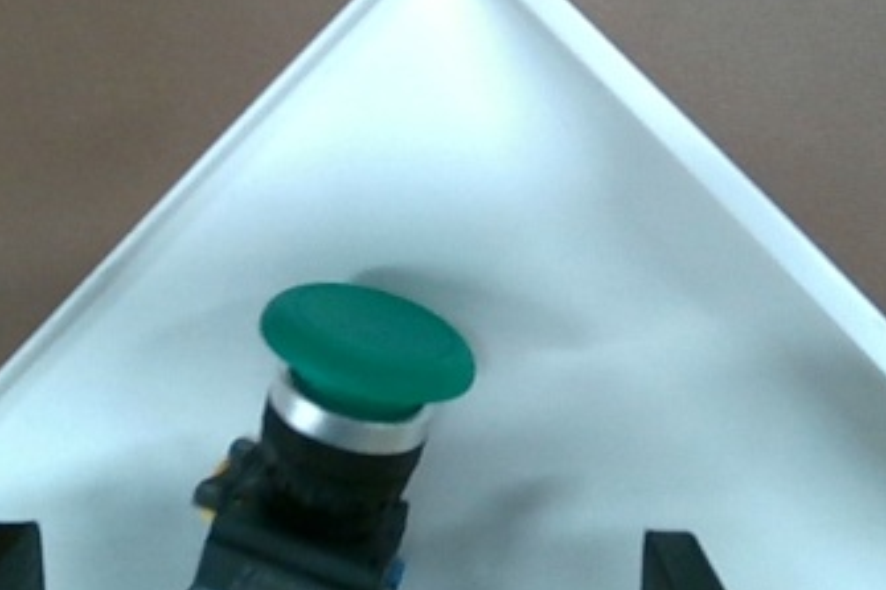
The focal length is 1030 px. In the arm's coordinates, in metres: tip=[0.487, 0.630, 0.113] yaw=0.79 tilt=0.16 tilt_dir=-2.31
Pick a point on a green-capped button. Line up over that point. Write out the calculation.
Green-capped button: at (321, 527)
Spot straight below the gripper: (383, 484)
Error right in the image ≈ -0.013 m
Error up in the image ≈ -0.010 m
Image right, in the arm's axes = (cos(yaw), sin(yaw)) = (cos(0.79), sin(0.79)) = (0.704, 0.710)
Image up, in the arm's axes = (-sin(yaw), cos(yaw)) = (-0.710, 0.704)
Move = error right · image right + error up · image up = -0.013 · (0.704, 0.710) + (-0.010) · (-0.710, 0.704) = (-0.002, -0.016) m
Goal = tip + move = (0.487, 0.630) + (-0.002, -0.016) = (0.485, 0.614) m
Length of the move = √((-0.002)² + (-0.016)²) = 0.016 m
Lined up to begin with (within 0.02 m)? 0.016 < 0.02, so yes
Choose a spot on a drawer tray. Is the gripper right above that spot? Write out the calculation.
Drawer tray: at (678, 313)
Spot straight below the gripper: (383, 484)
Error right in the image ≈ 0.057 m
Error up in the image ≈ 0.024 m
Image right, in the arm's axes = (cos(yaw), sin(yaw)) = (cos(0.79), sin(0.79)) = (0.704, 0.710)
Image up, in the arm's axes = (-sin(yaw), cos(yaw)) = (-0.710, 0.704)
Move = error right · image right + error up · image up = 0.057 · (0.704, 0.710) + 0.024 · (-0.710, 0.704) = (0.023, 0.057) m
Goal = tip + move = (0.487, 0.630) + (0.023, 0.057) = (0.510, 0.687) m
Length of the move = √(0.023² + 0.057²) = 0.061 m
Lined up (within 0.02 m)? 0.061 ≥ 0.02, so no
